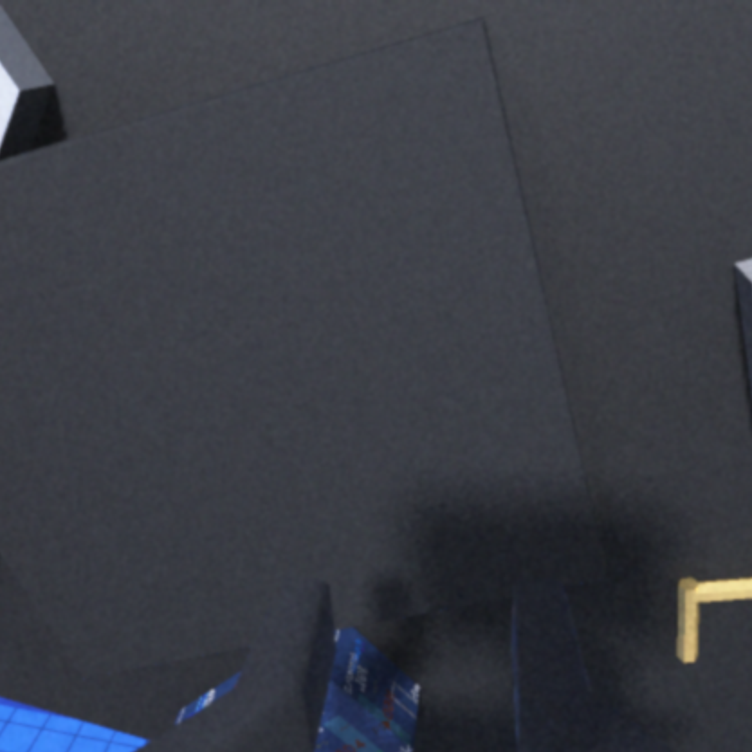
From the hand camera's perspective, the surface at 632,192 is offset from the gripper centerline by 5.4 centimeters up.
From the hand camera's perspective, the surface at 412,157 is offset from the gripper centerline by 6.7 centimeters up.
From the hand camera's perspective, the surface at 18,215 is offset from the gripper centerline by 5.5 centimeters up.
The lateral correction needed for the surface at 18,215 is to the left.
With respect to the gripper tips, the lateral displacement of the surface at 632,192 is 4.8 centimeters right.
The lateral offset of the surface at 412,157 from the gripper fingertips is 0.5 centimeters left.
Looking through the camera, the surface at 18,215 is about 17.8 centimeters away.
